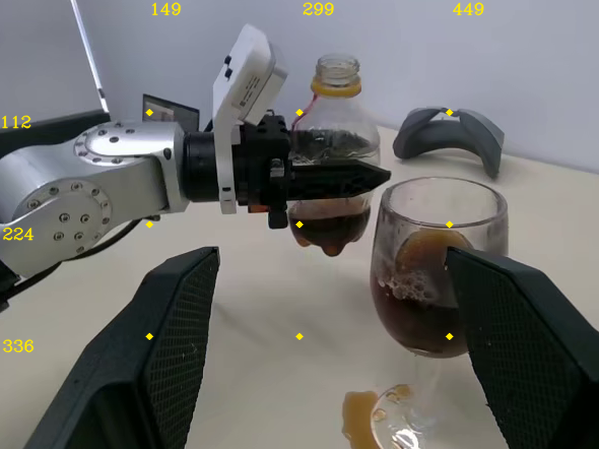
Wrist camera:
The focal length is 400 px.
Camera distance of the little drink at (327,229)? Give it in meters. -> 0.301m
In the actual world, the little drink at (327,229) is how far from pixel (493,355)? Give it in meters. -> 0.221m
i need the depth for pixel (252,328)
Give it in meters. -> 0.347m
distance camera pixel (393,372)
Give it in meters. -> 0.295m
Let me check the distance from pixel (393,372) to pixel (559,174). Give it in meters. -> 0.417m
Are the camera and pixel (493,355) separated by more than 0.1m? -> no
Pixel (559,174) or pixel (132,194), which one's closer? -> pixel (132,194)
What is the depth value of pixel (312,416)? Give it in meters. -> 0.271m
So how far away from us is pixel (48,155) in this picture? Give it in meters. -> 0.226m
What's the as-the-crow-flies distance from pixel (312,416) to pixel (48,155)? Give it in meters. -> 0.232m
